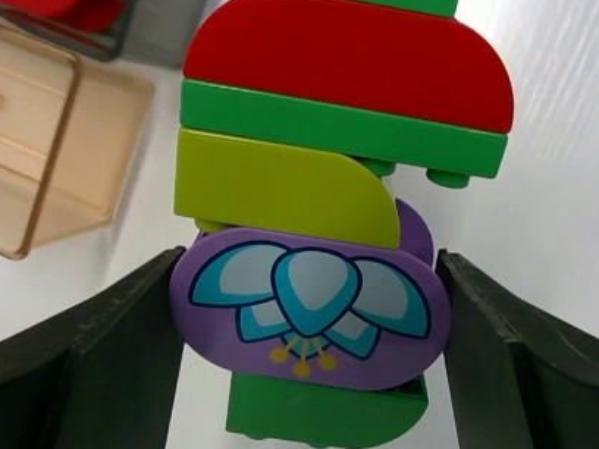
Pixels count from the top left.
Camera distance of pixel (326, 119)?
0.107 m
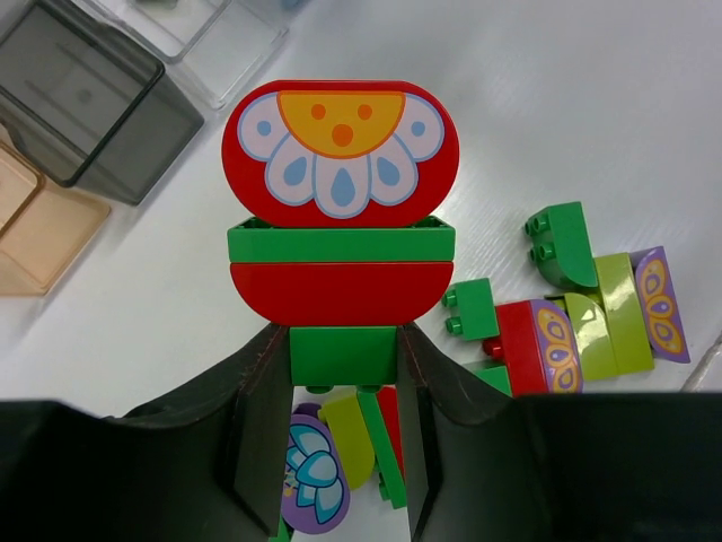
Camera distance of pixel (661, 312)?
0.233 m
